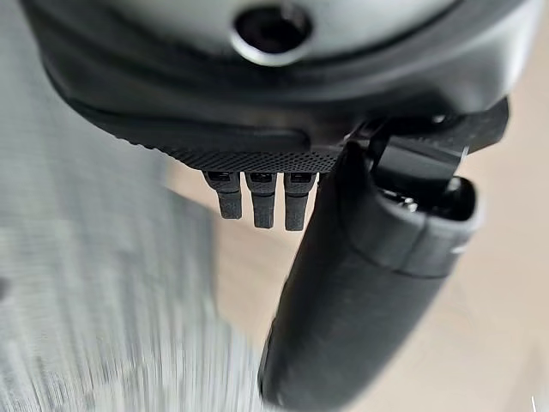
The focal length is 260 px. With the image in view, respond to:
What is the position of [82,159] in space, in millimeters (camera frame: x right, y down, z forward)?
(-441, -123, 563)

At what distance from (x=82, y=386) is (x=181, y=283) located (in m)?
0.360

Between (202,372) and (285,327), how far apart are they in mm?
1191

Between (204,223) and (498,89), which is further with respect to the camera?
(204,223)

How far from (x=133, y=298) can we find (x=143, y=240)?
0.570 ft

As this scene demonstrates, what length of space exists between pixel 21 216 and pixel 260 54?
27.89 inches

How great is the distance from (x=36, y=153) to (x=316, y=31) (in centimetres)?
68.3

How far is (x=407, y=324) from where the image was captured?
62 millimetres

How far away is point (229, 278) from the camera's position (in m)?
0.875

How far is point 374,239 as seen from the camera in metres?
0.055

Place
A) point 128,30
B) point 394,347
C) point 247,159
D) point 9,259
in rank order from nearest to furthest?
point 128,30 < point 394,347 < point 247,159 < point 9,259

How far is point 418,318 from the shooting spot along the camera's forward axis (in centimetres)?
6.2

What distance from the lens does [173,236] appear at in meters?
0.772

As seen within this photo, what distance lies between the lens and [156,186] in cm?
69.4

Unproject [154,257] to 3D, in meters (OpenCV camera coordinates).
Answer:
(-0.379, 0.118, 0.749)

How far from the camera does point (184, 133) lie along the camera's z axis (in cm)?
6.3

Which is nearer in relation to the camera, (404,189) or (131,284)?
(404,189)

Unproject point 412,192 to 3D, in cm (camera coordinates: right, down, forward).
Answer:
(2.9, -0.5, 6.0)

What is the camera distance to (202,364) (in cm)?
103.0

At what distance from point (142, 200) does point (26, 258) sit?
0.840 ft

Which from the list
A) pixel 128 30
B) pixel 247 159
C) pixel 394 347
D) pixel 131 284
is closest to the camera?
pixel 128 30

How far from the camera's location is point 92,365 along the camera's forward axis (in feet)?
2.335
